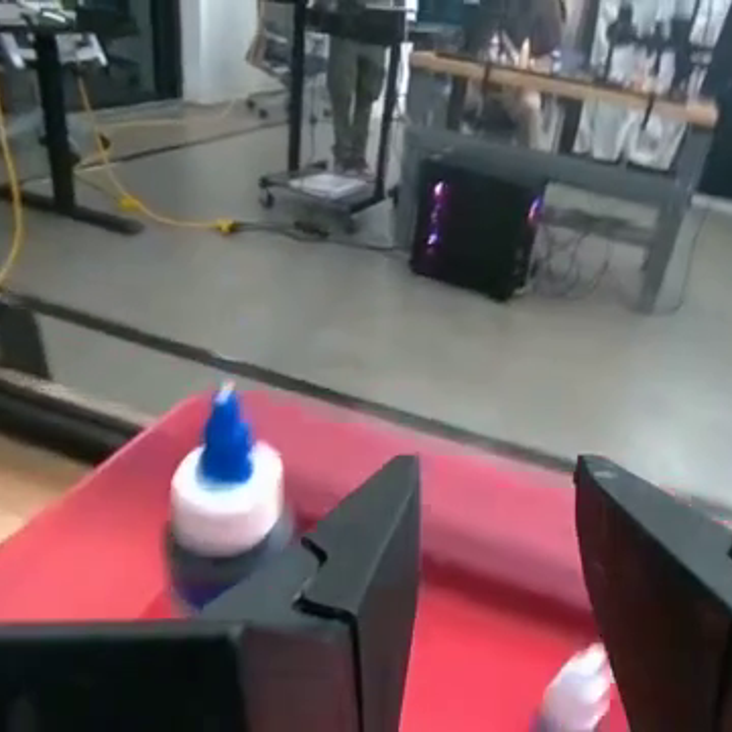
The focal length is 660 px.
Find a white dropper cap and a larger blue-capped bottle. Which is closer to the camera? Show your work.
White dropper cap: at (578, 694), depth ≈ 19.7 cm
Larger blue-capped bottle: at (230, 529), depth ≈ 16.7 cm
Depths: 16.7 < 19.7
Closer: larger blue-capped bottle
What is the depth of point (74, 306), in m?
2.06
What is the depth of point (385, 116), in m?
3.27
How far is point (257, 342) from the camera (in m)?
2.04
